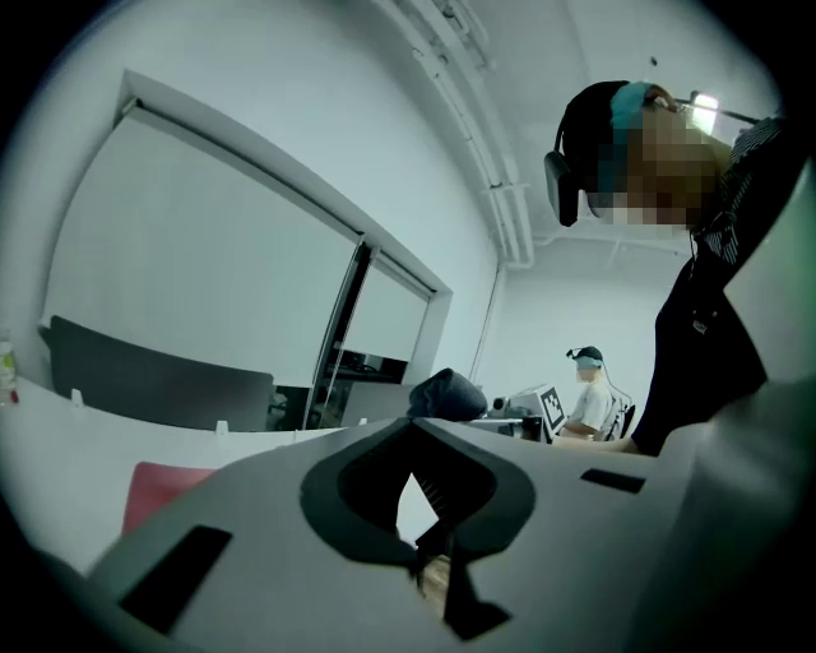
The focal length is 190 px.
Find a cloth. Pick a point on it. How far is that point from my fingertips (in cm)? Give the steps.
Where the fingertips would meet: pixel (422, 415), depth ≈ 11.0 cm
Cloth: pixel (446, 394), depth ≈ 20.8 cm
Forward = object depth - fingertip depth = 20.8 - 11.0 = 9.8 cm
Right of the fingertips ≈ 3.4 cm
Down from the fingertips ≈ 2.3 cm
Straight-line distance = √(forward² + right² + down²) = √(9.8² + 3.4² + 2.3²) = 10.6 cm
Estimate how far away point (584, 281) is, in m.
1.888
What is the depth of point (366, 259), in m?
1.080
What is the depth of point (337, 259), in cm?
87.9
